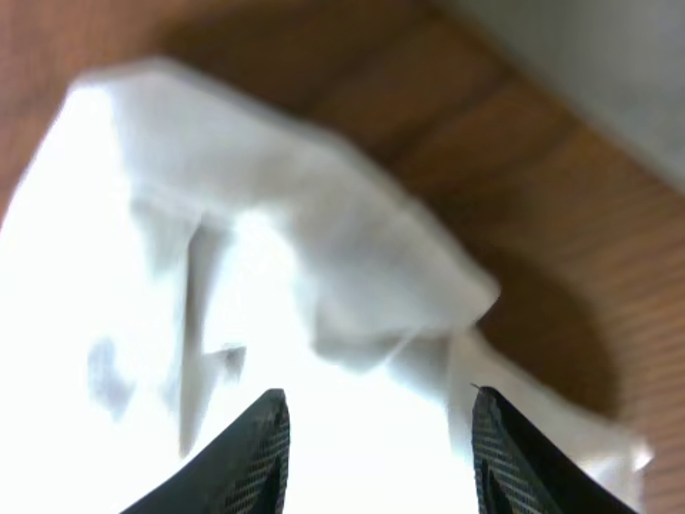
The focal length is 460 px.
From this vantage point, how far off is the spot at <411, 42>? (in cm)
Roughly 12.2cm.
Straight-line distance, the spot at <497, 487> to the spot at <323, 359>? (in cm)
Roughly 7.1cm.
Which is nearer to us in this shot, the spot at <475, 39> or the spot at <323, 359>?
The spot at <475, 39>.
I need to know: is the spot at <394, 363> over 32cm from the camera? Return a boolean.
False
